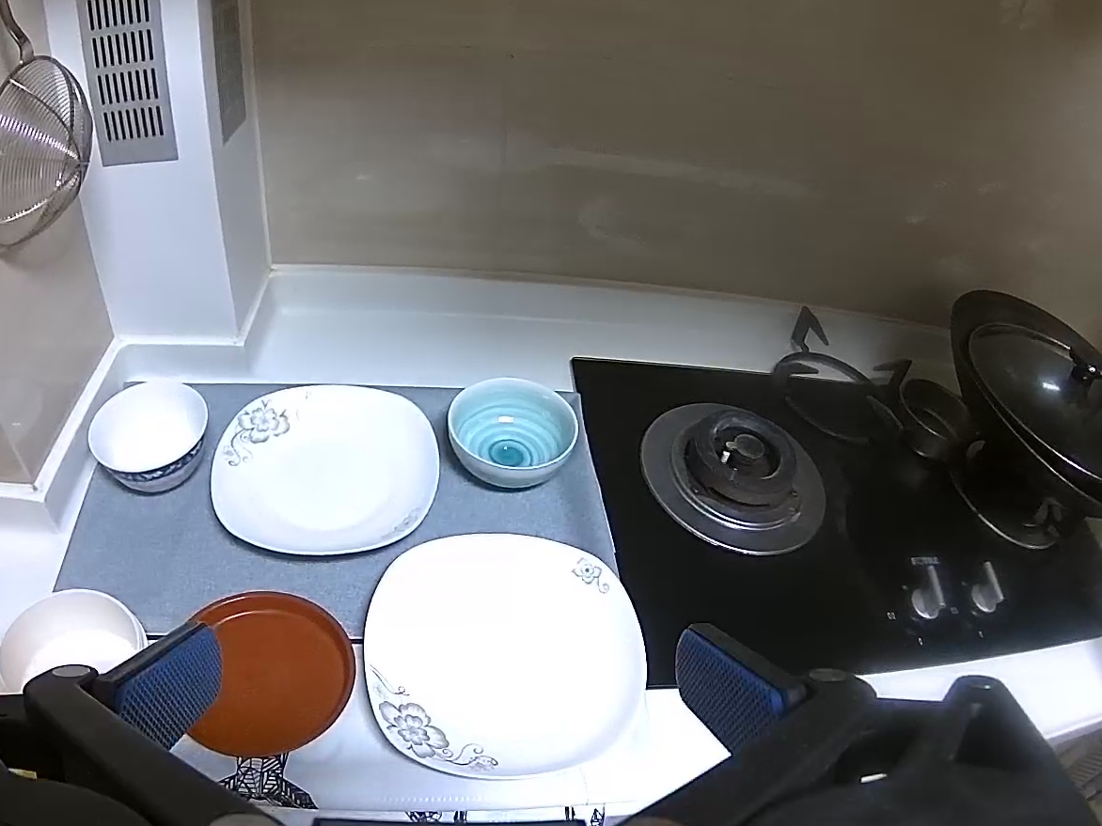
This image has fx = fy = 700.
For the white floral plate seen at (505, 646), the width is 0.212 m.
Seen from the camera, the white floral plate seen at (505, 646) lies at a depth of 0.522 m.
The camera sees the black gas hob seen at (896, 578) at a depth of 0.575 m.
